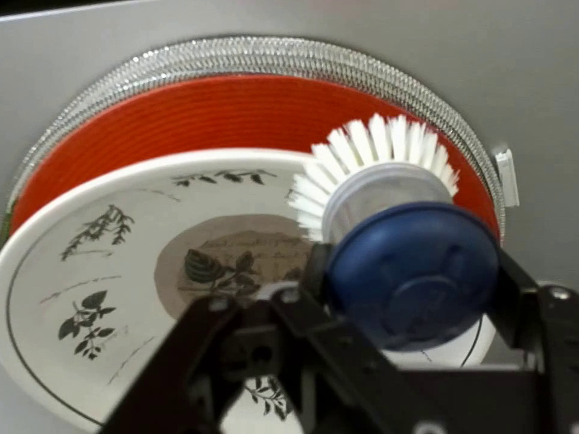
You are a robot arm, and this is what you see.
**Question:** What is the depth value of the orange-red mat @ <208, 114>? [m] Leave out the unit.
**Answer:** 0.268

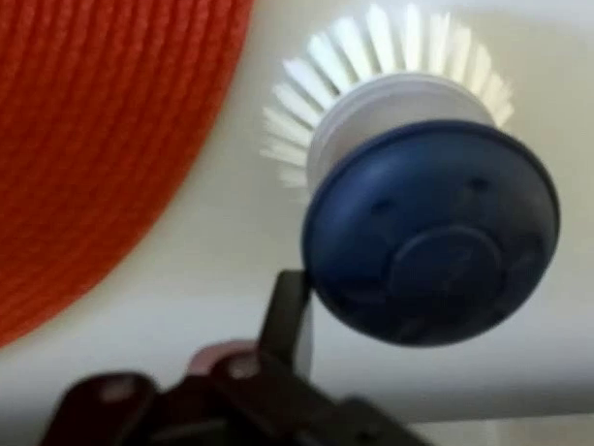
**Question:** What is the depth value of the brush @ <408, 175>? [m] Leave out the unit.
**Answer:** 0.138

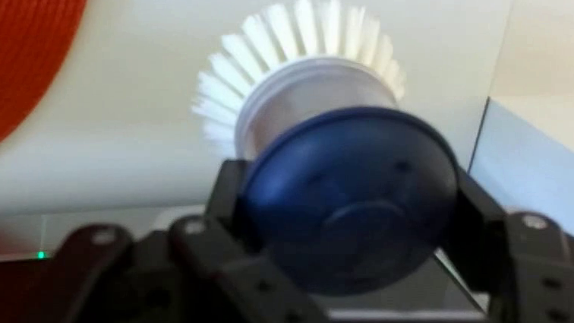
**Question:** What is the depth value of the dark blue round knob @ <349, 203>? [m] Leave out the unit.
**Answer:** 0.129

